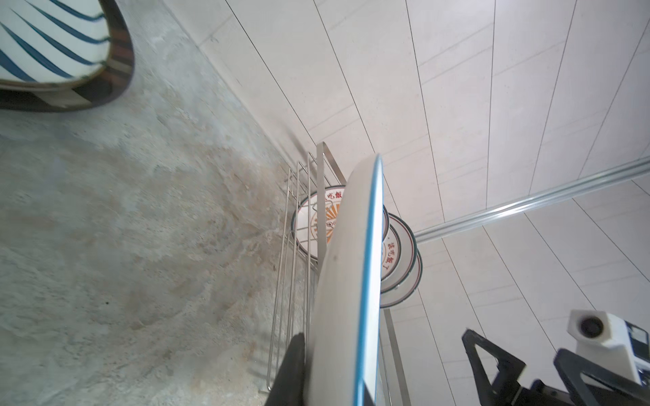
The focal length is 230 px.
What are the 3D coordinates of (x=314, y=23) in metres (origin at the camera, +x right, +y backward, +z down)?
(0.000, -0.392, -0.312)

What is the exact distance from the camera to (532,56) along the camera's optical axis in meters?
0.444

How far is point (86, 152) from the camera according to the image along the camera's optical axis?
0.185m

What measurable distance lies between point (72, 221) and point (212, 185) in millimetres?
147

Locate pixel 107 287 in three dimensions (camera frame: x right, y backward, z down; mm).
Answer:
(-153, -169, 49)

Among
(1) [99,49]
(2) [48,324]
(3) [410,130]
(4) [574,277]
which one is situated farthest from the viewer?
(4) [574,277]

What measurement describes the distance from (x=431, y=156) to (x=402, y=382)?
62.2 centimetres

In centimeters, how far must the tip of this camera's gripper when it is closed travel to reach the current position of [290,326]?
27.9

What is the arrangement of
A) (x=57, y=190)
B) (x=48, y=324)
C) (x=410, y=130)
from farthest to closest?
(x=410, y=130) → (x=57, y=190) → (x=48, y=324)

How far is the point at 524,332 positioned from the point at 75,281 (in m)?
0.905

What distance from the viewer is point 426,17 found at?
0.393 meters

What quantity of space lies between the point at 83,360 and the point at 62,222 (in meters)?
0.088

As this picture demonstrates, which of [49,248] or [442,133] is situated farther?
[442,133]

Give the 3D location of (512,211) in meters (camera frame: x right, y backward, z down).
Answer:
(0.663, -0.757, -0.015)

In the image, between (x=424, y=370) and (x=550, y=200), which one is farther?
(x=550, y=200)

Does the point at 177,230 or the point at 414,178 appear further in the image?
the point at 414,178

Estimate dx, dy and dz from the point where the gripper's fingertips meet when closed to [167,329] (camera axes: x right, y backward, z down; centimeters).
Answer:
(-12.5, -10.1, 4.0)

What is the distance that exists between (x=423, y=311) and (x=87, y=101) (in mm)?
872

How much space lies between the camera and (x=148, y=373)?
6.83 inches

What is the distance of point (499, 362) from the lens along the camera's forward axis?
0.855ft

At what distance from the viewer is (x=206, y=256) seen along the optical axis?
253 millimetres

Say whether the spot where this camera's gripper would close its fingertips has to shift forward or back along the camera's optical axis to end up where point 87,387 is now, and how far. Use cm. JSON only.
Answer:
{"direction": "forward", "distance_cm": 4.9}

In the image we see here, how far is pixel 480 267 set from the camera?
0.735 metres

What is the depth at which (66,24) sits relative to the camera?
17.8cm

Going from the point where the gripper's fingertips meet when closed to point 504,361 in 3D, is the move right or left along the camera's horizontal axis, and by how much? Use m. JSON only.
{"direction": "right", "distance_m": 0.217}

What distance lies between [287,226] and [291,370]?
0.377 metres

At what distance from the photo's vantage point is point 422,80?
1.538 feet
